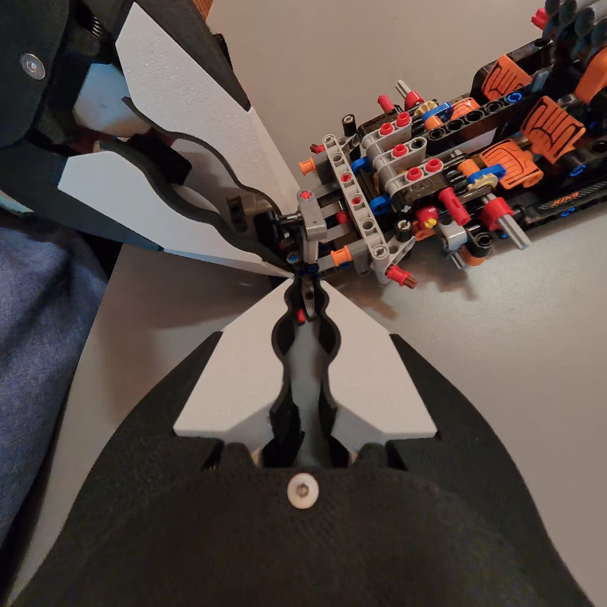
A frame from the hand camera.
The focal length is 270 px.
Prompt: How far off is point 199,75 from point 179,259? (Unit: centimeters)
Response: 13.0 cm.

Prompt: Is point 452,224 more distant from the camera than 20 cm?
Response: Nope.

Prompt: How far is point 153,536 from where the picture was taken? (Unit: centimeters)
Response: 4.4 cm.

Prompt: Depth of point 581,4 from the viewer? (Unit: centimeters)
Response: 9.1 cm.

